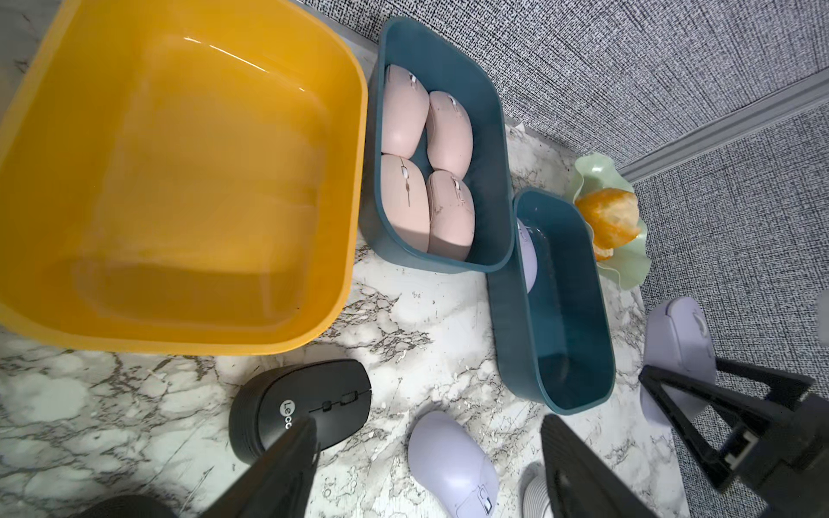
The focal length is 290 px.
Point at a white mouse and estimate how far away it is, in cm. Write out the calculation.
Position in the image: (450, 465)
Edges: (430, 491), (479, 446)
Size in pixels = √((479 − 430)² + (491 − 446)²) = 67 px
Real size ≈ 5.5 cm
Distance = focal length × real size / size in pixels = 290 × 5.5 / 67 = 23.8 cm
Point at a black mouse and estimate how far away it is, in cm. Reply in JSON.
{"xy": [324, 391], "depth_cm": 20.5}
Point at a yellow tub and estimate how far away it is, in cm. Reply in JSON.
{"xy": [182, 130], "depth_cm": 21.2}
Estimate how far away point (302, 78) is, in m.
0.260
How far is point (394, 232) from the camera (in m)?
0.225
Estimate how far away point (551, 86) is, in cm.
45.8
